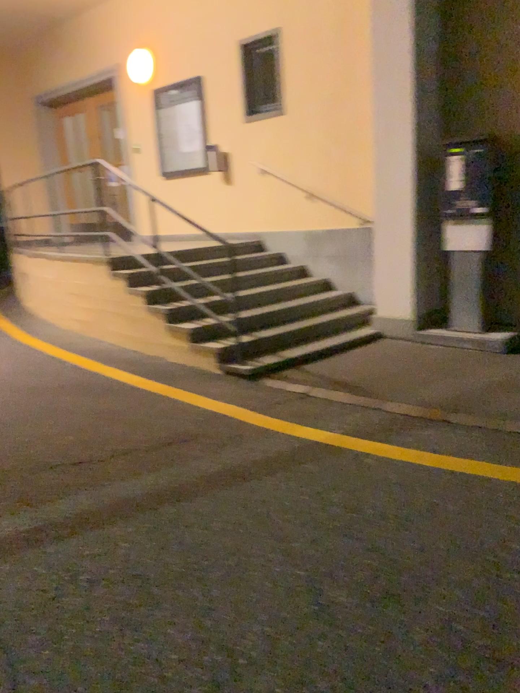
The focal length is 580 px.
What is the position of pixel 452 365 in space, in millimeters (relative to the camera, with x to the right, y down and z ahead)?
(1513, 208, 4520)

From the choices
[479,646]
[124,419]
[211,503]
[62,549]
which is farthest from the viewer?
[124,419]

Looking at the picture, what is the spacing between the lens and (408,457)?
3.19m

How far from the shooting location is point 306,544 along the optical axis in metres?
2.47

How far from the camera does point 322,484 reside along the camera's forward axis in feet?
9.73

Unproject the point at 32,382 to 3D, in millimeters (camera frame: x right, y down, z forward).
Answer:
(-1856, 351, 4738)

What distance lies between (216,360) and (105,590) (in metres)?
2.69

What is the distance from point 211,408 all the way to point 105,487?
3.86 ft

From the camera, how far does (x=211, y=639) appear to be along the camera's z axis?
1.99 meters

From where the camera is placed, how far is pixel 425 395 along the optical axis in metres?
4.01

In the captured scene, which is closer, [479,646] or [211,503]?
[479,646]

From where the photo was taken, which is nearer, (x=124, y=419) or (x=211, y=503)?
(x=211, y=503)

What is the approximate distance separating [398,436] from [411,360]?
1.37 meters

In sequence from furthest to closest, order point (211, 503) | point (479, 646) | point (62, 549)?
point (211, 503) > point (62, 549) > point (479, 646)

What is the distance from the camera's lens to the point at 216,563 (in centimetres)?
238

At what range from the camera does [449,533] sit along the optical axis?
2496mm

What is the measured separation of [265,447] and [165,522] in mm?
923

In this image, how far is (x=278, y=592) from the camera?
2191 millimetres

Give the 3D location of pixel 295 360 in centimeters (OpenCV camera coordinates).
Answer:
(31, 18, 485)

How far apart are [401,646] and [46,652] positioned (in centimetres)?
120

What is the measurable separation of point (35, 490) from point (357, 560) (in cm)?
169

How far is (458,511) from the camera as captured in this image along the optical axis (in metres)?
2.65
